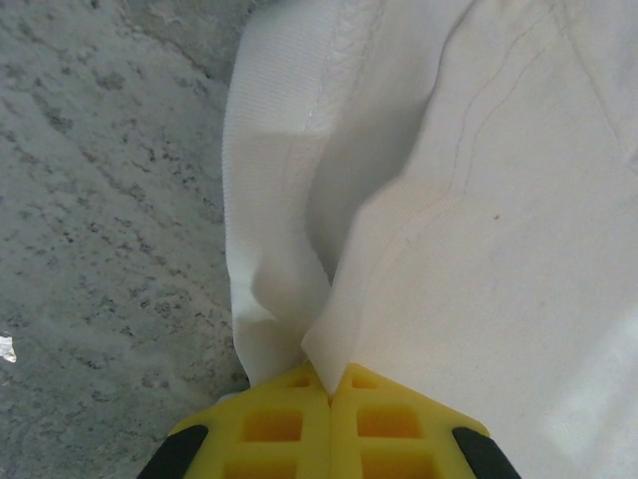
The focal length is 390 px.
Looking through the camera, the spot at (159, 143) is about 70mm away.
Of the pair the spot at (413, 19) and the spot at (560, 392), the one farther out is the spot at (560, 392).
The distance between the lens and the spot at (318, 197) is 88mm.
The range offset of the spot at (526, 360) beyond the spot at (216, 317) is 47mm.
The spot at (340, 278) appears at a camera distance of 90mm.
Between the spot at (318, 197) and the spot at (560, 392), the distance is 120mm.
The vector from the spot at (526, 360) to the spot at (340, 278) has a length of 80mm.
